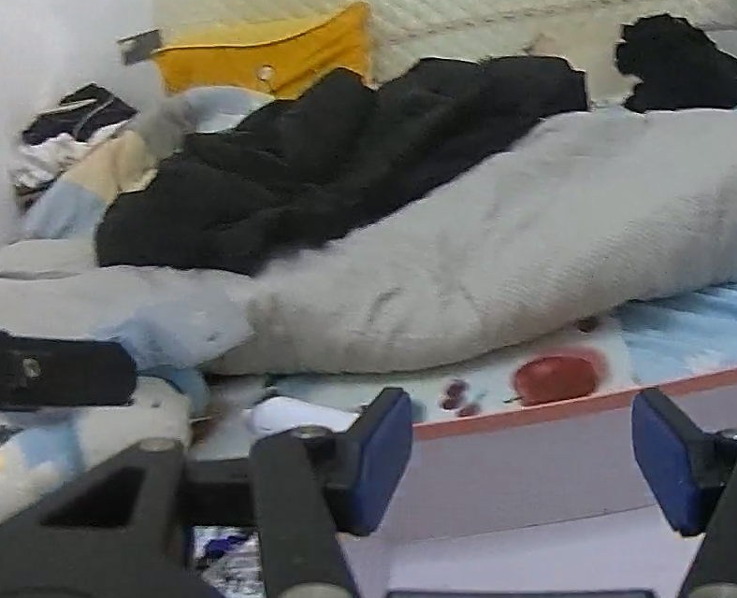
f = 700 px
- From the camera, how far is pixel [507, 291], in inches?
- 27 inches
- How much is the distance from pixel [278, 471] to pixel [656, 4], in inches?
- 79 inches
- Quick one: pixel [656, 4] nearer the lens than pixel [573, 327]?
- nope
- Depth to pixel [409, 157], please. Use inches.
- 36 inches
- Which one is more distant from the lens: pixel [278, 471] or pixel [220, 366]?
- pixel [220, 366]
- Check whether the distance from the camera to pixel [487, 220] is below 18 inches.
- nope
